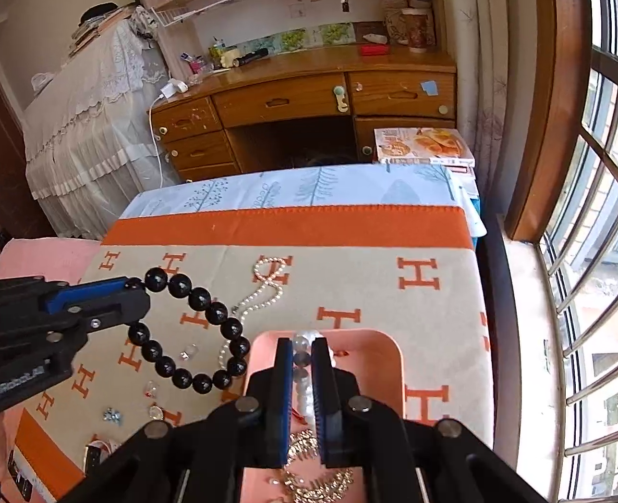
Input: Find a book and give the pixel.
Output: x=425, y=145
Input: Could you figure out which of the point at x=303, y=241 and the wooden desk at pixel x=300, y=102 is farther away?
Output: the wooden desk at pixel x=300, y=102
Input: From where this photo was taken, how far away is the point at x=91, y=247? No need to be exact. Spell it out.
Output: seventy-six centimetres
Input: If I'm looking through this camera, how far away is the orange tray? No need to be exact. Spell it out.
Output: twenty-three centimetres
